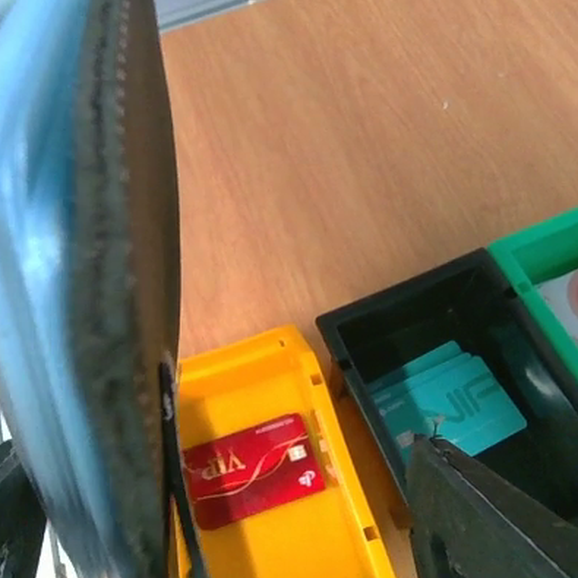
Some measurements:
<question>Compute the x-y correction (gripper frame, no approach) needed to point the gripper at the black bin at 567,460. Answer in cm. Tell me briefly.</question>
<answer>It's 21.0cm to the right and 18.9cm down.</answer>
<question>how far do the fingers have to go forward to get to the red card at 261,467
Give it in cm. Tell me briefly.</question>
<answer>The red card at 261,467 is 22.2cm ahead.</answer>
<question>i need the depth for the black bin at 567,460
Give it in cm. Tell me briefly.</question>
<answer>Estimated at 35.1cm.</answer>
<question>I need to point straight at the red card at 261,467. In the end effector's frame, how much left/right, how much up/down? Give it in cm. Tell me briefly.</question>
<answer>Move the gripper 2.4cm to the right and 22.4cm down.</answer>
